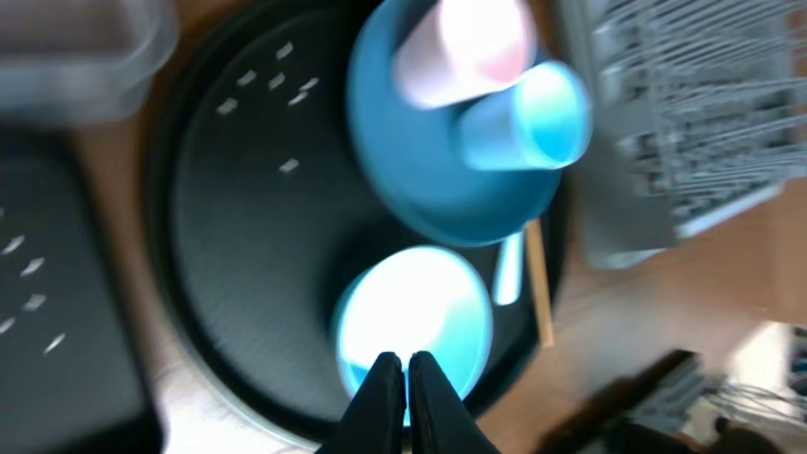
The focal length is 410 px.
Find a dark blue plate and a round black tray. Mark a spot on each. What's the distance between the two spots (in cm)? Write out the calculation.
Dark blue plate: at (463, 206), depth ≈ 35.5 cm
Round black tray: at (272, 225), depth ≈ 28.1 cm
Offset across the image ≈ 14.2 cm
Depth offset = 35.5 − 28.1 = 7.4 cm
Straight-line distance = √(offset across the image² + depth offset²) = √(14.2² + 7.4²) = 16.0 cm
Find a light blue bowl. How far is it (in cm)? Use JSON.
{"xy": [412, 308], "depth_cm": 32.5}
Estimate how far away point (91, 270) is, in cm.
22.8
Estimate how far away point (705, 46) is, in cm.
57.9
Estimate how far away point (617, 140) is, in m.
0.393
